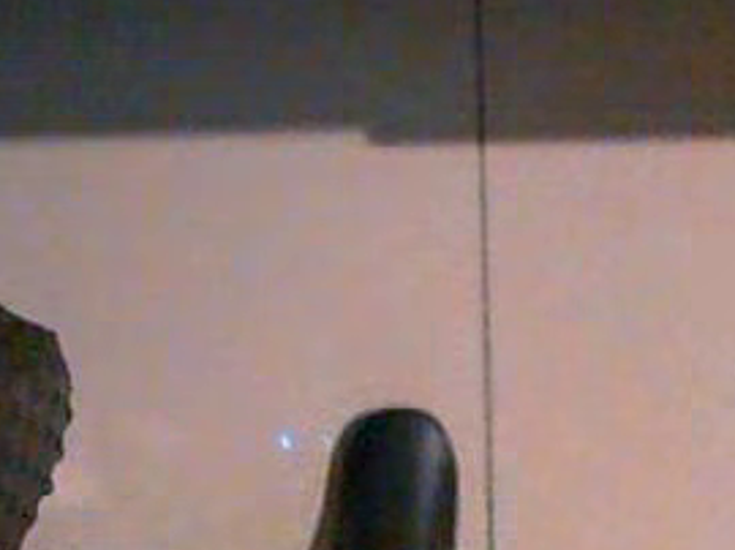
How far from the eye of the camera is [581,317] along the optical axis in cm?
63.4

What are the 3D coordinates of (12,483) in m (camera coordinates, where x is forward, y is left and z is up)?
(0.089, 0.029, -0.017)

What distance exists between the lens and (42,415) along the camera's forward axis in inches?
3.79

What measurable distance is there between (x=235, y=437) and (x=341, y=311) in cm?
9.7

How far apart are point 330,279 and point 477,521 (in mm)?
164

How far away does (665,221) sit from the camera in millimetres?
635

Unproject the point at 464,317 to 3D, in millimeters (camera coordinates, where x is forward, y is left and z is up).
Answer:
(638, -55, -25)

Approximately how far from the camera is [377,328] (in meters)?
0.64

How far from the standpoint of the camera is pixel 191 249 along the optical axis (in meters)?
0.65

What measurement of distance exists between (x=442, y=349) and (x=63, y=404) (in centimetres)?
53.8

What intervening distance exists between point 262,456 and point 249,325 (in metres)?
0.08

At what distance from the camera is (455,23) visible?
64.6 centimetres

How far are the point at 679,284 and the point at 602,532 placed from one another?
0.15 m

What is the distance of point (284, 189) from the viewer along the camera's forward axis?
64.9 cm

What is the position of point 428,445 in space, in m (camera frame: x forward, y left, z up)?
(0.622, -0.034, -0.097)

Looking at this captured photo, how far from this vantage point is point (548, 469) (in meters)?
0.63

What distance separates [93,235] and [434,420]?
0.23 meters

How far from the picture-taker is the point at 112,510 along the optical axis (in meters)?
0.65
